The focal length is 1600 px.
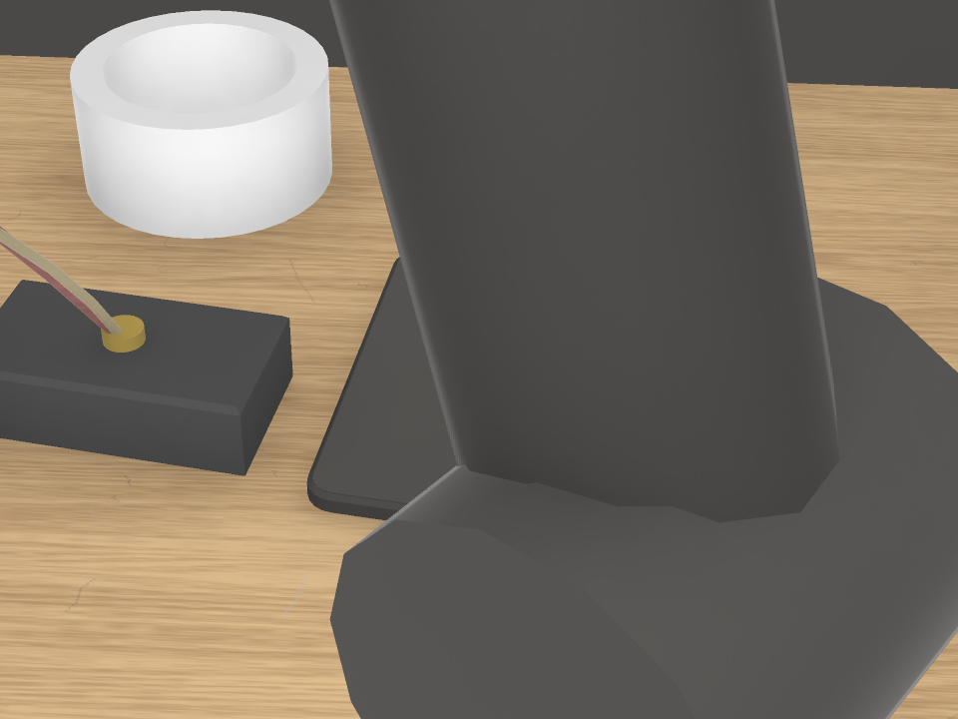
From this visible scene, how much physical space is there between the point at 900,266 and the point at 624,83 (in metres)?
0.412

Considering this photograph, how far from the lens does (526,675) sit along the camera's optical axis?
0.872ft

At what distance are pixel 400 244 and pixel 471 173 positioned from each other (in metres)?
0.033

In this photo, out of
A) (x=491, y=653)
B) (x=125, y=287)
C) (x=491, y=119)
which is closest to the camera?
(x=491, y=119)

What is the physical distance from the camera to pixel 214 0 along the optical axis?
2.234 metres

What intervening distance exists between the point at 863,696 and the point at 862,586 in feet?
0.062

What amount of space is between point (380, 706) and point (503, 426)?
0.071m

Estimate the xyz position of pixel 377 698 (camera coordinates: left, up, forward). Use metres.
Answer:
(0.019, -0.064, 0.302)

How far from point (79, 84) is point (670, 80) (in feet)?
1.412

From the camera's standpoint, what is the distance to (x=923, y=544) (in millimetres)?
284

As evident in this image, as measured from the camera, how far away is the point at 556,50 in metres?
0.227

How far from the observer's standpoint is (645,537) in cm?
25.4

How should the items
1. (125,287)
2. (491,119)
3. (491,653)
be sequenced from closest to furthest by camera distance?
(491,119)
(491,653)
(125,287)

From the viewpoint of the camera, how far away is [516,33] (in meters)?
0.226

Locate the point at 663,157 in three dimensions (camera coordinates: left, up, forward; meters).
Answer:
(-0.027, 0.030, 0.236)

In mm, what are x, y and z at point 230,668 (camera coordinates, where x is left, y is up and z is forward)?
(70, -87, 449)

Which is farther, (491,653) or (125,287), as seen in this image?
(125,287)

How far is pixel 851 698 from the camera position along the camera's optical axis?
270 mm

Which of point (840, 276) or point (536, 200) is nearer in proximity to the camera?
point (536, 200)

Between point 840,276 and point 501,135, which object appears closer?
point 501,135

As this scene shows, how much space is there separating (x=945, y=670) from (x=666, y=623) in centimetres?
23.7

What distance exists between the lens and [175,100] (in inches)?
26.68

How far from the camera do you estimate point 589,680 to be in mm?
255
